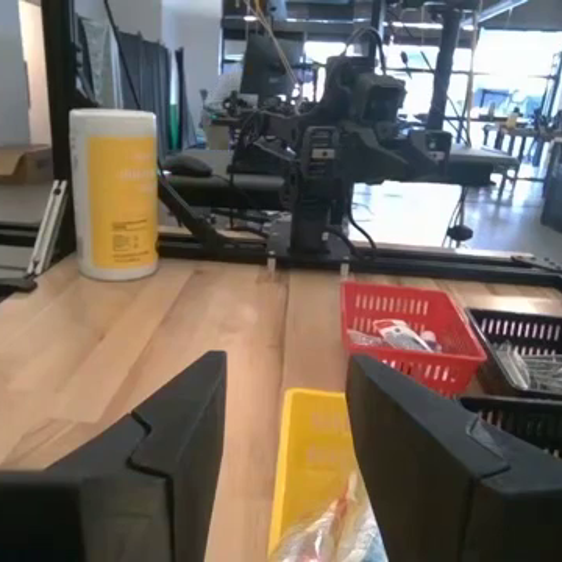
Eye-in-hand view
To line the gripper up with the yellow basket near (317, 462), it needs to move 3 cm right.
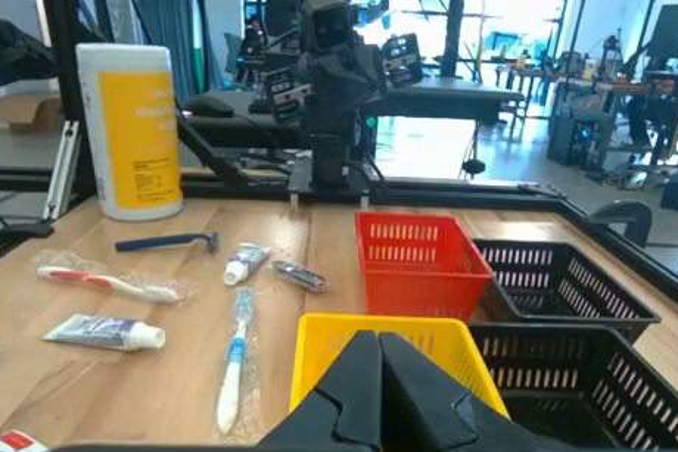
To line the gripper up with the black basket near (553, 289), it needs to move 21 cm right.
